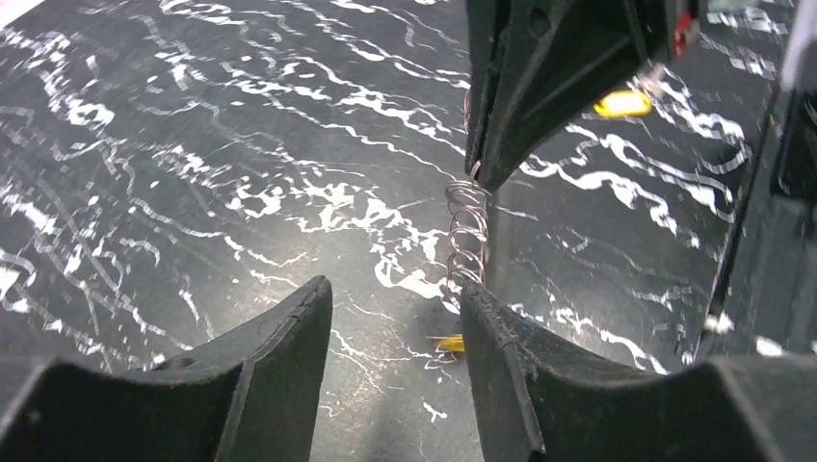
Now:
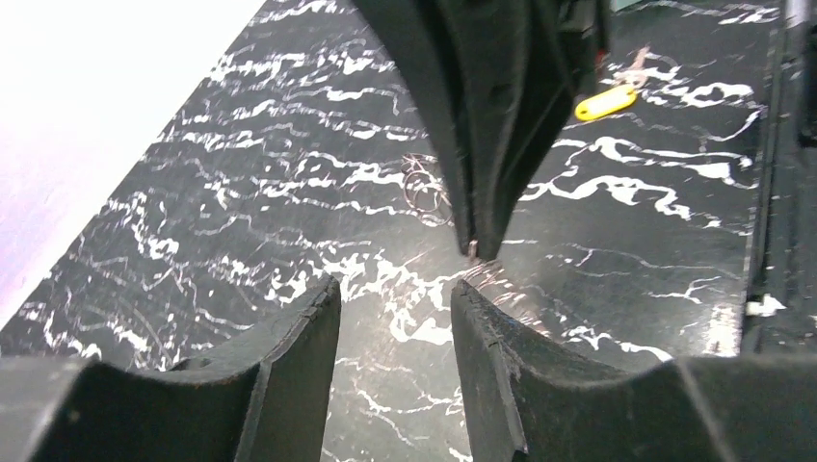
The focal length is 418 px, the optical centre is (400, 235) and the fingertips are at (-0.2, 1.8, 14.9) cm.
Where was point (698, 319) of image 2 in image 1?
[669, 324]
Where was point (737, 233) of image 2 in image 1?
[713, 258]
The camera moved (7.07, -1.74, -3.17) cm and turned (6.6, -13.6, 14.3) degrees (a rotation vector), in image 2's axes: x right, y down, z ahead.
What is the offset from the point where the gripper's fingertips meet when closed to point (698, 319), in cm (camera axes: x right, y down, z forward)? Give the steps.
Same point in image 1: (669, 324)
Lens distortion: small
Corrected for the turn = (669, 324) rotated by (-6.6, 13.6, -14.3) degrees = (874, 299)
Disparity in x = 874 − 698 = 176 px
Pixels from centre = 874 − 400 = 474 px
Depth = (focal length × move right − pixels from centre × move ahead) / disparity = (418 × 7.07 − 474 × (-3.17)) / 176 = (2955.26 − (-1502.58)) / 176 = 4457.84 / 176 = 25.3 cm
Right of the camera ≈ 18.3 cm
Down from the camera ≈ 5.2 cm
Offset = (right, down, depth) − fingertips = (18.3, 5.2, 25.3) − (-0.2, 1.8, 14.9) = (18.5, 3.4, 10.4) cm
Between the fingers? no
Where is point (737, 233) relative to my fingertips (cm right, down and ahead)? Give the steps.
Same point in image 1: (713, 258)
Lens distortion: small
Corrected for the turn = (713, 258) rotated by (-6.6, 13.6, -14.3) degrees = (907, 205)
Disparity in x = 907 − 737 = 170 px
Pixels from centre = 907 − 400 = 507 px
Depth = (focal length × move right − pixels from centre × move ahead) / disparity = (418 × 7.07 − 507 × (-3.17)) / 170 = (2955.26 − (-1607.19)) / 170 = 4562.45 / 170 = 26.8 cm
Right of the camera ≈ 21.9 cm
Down from the camera ≈ -0.1 cm
Offset = (right, down, depth) − fingertips = (21.9, -0.1, 26.8) − (-0.2, 1.8, 14.9) = (22.1, -1.9, 11.9) cm
Between the fingers? no
